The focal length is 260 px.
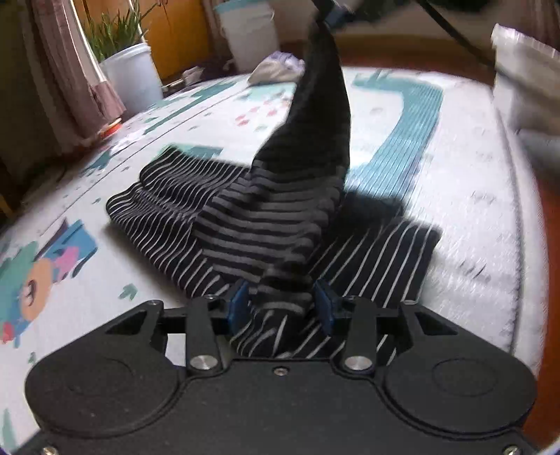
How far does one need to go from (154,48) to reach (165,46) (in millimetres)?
90

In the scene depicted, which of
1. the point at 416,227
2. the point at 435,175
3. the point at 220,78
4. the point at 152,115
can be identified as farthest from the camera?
the point at 220,78

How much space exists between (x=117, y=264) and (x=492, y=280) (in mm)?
380

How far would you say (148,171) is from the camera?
0.355 metres

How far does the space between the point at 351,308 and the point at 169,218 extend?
8.71 inches

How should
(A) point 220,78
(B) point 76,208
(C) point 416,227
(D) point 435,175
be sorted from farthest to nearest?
(A) point 220,78
(B) point 76,208
(D) point 435,175
(C) point 416,227

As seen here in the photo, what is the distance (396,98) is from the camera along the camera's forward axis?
46.5cm

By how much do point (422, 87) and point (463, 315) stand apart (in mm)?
592

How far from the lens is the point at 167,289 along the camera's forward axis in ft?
0.727

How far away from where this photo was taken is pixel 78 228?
14.37 inches

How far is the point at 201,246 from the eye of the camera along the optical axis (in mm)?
228

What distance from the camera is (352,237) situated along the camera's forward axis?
0.207m

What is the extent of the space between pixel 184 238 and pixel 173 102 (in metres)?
1.034

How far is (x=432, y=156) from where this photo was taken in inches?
11.24

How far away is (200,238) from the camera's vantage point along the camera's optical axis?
0.761 feet

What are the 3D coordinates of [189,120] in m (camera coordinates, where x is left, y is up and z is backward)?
(0.260, 0.298, -0.653)

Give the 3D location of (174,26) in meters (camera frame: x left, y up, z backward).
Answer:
(0.746, 1.391, -1.286)

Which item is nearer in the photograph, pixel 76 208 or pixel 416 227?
pixel 416 227

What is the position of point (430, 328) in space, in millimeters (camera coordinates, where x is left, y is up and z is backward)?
(-50, -35, -73)

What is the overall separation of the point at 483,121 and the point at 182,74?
1.735 meters

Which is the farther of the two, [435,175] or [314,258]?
[435,175]

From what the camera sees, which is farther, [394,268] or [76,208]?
[76,208]

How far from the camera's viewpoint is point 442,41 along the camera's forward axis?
2.943ft
